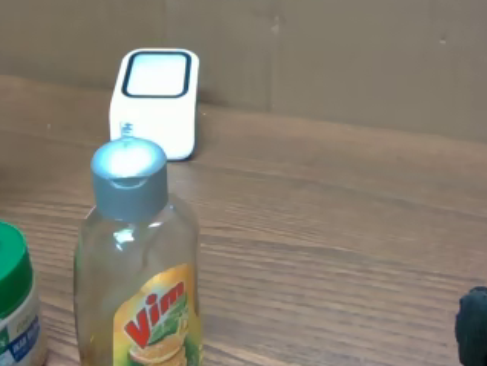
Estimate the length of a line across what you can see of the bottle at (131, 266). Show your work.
Physical span ≈ 5.5 cm
Endpoints: (74, 268), (198, 264)
Span in pixels = sqrt((198 - 74)^2 + (268 - 264)^2) = 124 px
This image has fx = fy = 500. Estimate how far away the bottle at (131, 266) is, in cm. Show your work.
Distance = focal length * physical span / span in pixels = 500 * 5.5 / 124 = 22.2 cm
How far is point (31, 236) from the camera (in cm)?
41.2
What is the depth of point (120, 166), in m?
0.20
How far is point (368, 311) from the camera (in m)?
0.34
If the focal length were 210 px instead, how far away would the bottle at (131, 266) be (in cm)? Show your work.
Distance = focal length * physical span / span in pixels = 210 * 5.5 / 124 = 9.3 cm
